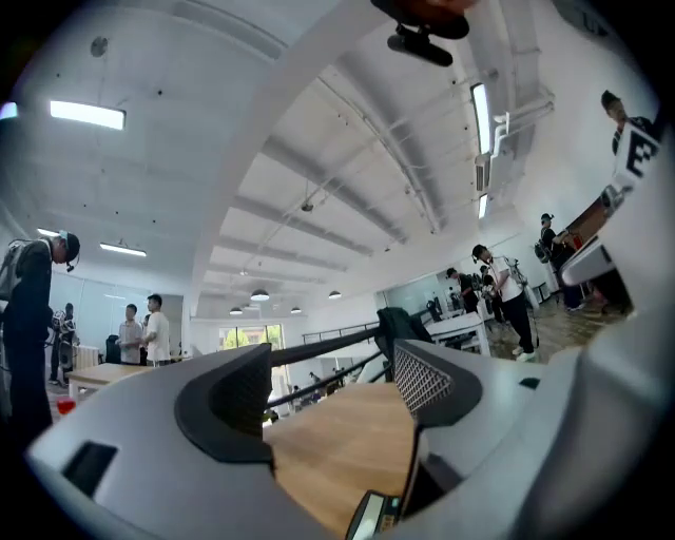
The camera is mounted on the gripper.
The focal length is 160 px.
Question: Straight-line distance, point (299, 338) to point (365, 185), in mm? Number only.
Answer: 7572

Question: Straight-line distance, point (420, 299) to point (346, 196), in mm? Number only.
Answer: 4669

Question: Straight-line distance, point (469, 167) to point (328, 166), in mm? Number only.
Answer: 3092

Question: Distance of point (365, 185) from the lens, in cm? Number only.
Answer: 314.3

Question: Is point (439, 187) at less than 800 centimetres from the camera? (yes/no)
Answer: Yes.

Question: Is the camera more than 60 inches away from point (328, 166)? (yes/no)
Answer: Yes.

